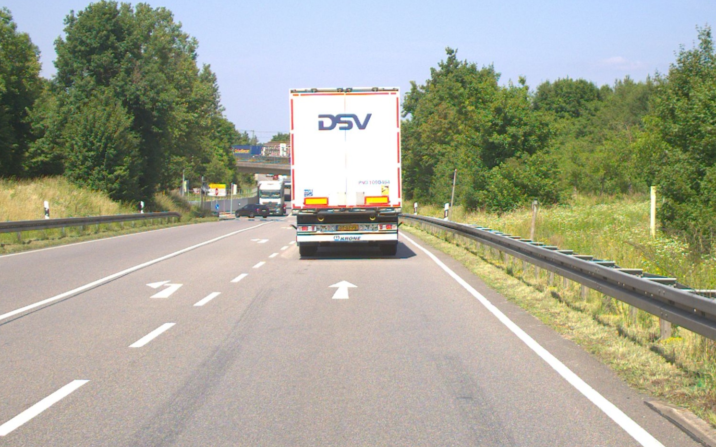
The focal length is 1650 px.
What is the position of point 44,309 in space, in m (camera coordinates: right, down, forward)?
(-4.02, 1.09, 21.16)

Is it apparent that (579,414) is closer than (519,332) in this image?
Yes

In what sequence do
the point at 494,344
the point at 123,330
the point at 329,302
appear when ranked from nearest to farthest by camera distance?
1. the point at 494,344
2. the point at 123,330
3. the point at 329,302

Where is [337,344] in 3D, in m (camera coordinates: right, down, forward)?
(-0.20, 1.21, 16.53)

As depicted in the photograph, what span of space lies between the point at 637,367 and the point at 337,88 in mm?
23792

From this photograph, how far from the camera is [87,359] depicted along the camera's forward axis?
48.9ft

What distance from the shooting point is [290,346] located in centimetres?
1634

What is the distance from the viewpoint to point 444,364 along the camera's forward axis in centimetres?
1454

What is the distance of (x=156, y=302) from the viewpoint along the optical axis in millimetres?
22532

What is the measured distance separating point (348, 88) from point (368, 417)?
26.5 metres

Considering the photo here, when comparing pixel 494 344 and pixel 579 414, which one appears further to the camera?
pixel 494 344

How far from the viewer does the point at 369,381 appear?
13271 millimetres

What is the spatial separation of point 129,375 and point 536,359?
379cm

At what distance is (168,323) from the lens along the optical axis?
18.8m

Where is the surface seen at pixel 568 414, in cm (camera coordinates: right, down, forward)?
(145, 131, 1132)

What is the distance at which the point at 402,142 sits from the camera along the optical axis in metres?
37.3

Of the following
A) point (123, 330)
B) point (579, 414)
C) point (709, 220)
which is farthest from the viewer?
point (709, 220)

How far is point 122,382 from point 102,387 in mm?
341

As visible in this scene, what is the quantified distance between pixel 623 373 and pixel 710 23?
86.4 ft

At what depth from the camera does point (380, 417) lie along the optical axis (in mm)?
11245

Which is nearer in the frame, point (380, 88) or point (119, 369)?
point (119, 369)

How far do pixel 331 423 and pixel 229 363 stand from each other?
12.8 feet

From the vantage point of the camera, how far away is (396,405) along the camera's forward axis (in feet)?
38.7
